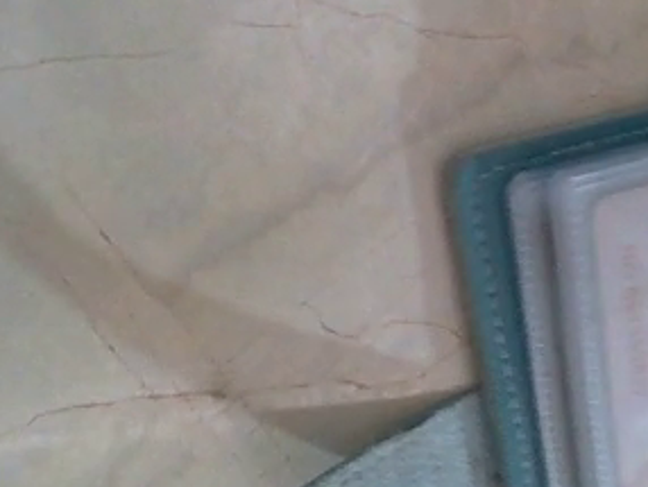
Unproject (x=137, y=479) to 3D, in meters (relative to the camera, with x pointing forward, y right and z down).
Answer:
(0.140, -0.028, 0.036)

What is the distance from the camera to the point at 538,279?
0.139 meters

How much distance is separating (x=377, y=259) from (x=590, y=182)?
1.39 inches

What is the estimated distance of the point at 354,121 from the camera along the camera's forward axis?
0.134 meters

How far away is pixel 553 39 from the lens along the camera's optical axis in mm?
137

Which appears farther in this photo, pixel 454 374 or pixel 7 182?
pixel 454 374

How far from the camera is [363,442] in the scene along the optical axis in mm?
148

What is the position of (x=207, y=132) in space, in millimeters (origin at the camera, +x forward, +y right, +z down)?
(129, -16, -16)

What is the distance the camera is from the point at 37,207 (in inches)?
5.00

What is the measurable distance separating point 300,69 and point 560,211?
0.045 metres

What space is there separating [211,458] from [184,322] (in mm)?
23

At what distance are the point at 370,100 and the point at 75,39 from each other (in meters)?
0.041

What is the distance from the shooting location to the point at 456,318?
0.478ft

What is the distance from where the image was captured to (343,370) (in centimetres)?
14.3

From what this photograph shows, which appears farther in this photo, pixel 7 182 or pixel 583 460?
pixel 583 460

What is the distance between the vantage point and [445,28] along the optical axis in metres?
0.133

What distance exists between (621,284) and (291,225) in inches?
2.10

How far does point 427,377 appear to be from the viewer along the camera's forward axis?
0.147 meters

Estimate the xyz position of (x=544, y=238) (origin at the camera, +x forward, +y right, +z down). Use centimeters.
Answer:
(13.7, 3.5, -0.1)

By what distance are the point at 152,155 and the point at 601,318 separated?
0.074 meters

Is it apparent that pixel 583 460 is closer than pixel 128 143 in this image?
No
